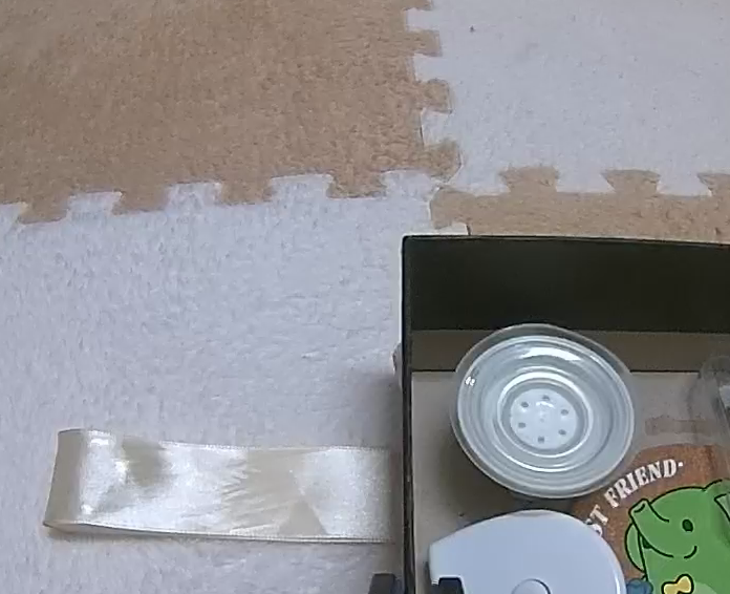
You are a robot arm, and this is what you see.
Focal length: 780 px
Of the pair the spot at (109,587) and the spot at (103,147), the one farther out is the spot at (103,147).
The z-distance from the camera to the spot at (722,27) is 41.3 centimeters.
Measured from the camera, the spot at (459,106) is 36.1 centimeters away.
The Euclidean distance from the spot at (260,269) to the spot at (645,62) measures 23.6 centimeters.
The spot at (621,412) appears at a camera distance of 22.0 centimeters.
From the camera's viewpoint, the farther of the spot at (645,62) and the spot at (260,269) is the spot at (645,62).
